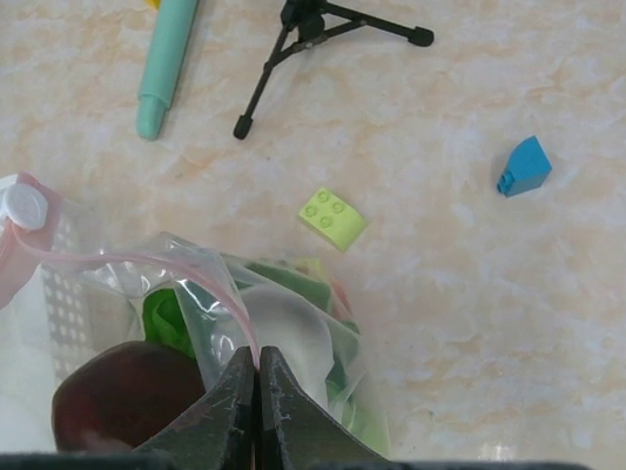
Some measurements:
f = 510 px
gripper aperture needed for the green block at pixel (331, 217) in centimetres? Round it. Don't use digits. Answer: three centimetres
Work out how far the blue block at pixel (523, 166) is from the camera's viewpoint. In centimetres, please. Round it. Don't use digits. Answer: thirty-nine centimetres
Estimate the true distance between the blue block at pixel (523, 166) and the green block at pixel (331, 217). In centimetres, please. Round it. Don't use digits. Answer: fifteen centimetres
